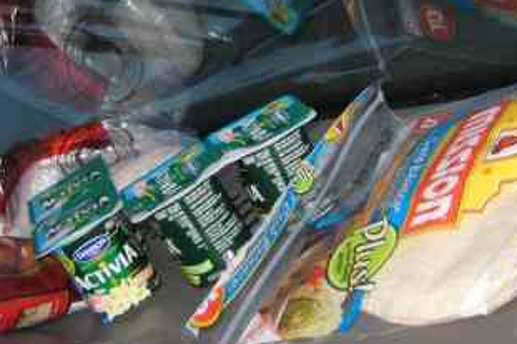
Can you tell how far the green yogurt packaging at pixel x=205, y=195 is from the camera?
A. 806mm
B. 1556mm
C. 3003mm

A.

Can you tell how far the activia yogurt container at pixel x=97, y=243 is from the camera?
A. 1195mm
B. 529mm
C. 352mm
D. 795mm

D.

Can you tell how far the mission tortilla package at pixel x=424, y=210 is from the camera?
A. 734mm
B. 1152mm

A.

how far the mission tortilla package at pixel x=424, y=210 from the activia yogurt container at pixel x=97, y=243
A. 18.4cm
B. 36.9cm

A.

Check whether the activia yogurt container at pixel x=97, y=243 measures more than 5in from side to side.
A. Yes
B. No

B.

